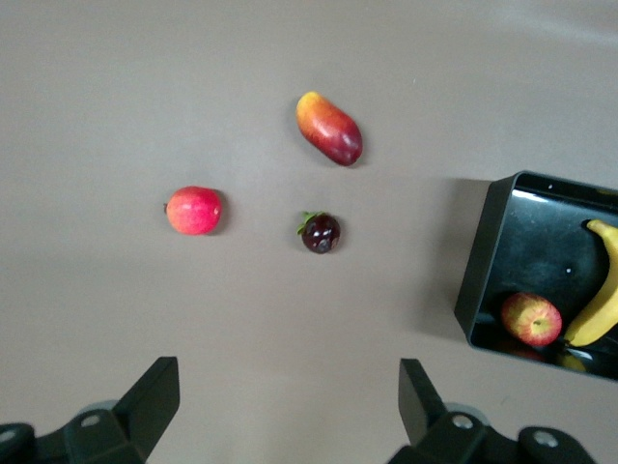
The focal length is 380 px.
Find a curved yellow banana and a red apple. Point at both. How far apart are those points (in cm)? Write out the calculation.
Curved yellow banana: pixel (597, 318), depth ≈ 54.1 cm
Red apple: pixel (531, 318), depth ≈ 52.1 cm
Gap in the image plane ≈ 10.8 cm
Depth gap = 54.1 − 52.1 = 2.0 cm
Straight-line distance = √(gap in the image plane² + depth gap²) = √(10.8² + 2.0²) = 11.0 cm
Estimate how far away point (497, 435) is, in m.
0.107
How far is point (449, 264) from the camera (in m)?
0.589
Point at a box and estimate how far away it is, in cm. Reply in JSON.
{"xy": [535, 246], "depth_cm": 57.3}
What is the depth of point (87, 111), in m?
0.608
